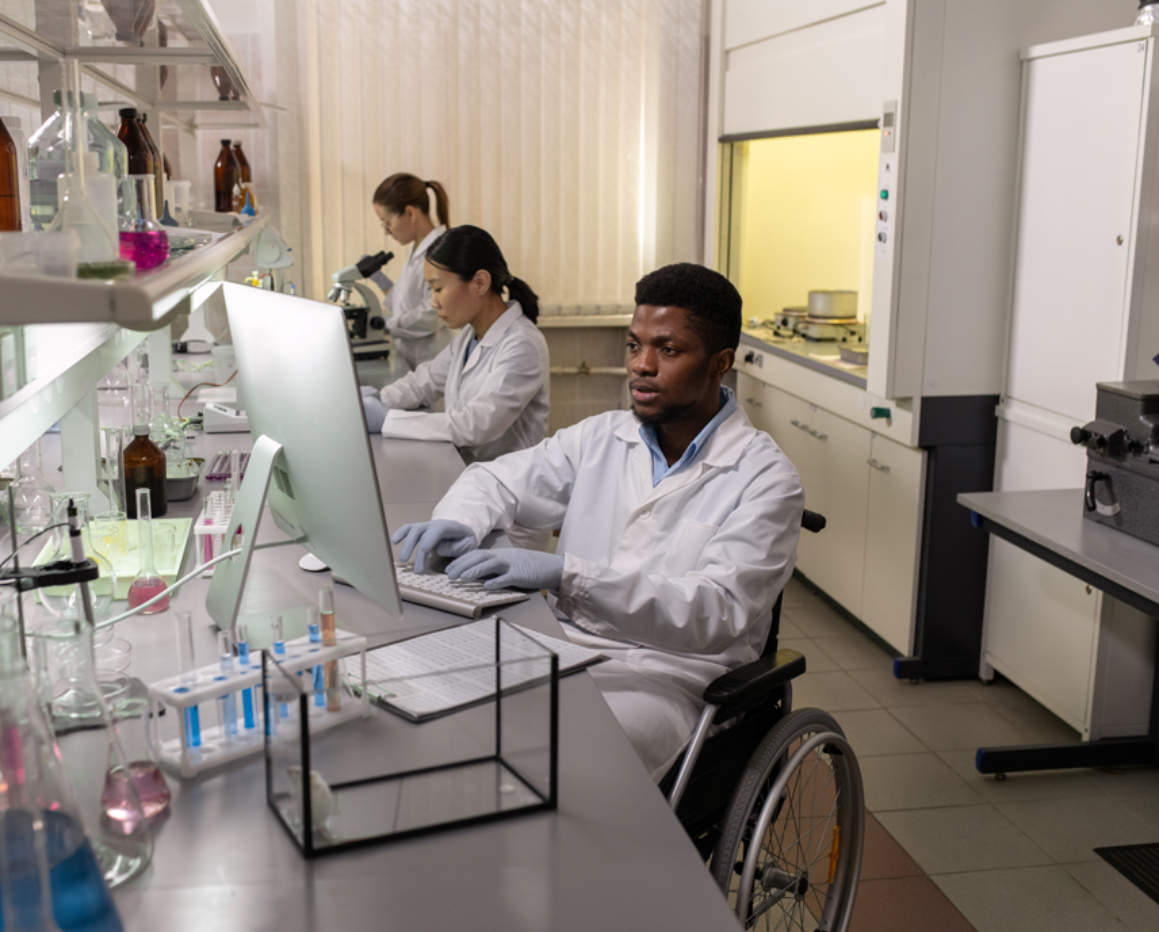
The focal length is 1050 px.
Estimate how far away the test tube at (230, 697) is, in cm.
119.7
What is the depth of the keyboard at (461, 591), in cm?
171.8
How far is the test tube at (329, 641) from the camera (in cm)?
123.6
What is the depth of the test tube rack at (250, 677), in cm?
117.1
